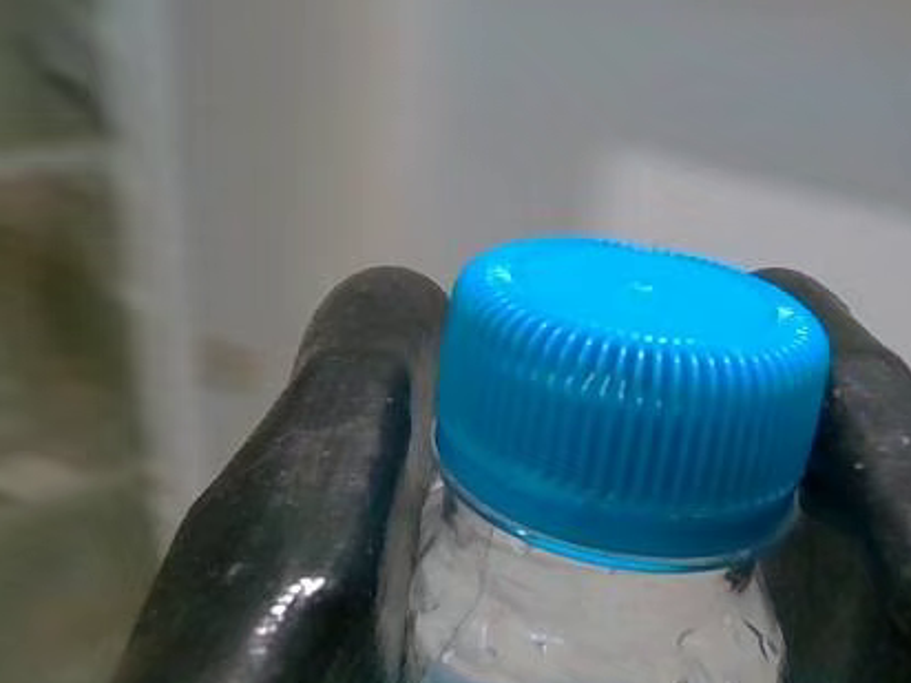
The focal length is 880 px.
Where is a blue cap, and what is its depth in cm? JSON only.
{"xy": [631, 390], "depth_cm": 6.0}
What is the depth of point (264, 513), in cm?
5.8
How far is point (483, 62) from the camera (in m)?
0.23
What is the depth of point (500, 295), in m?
0.07
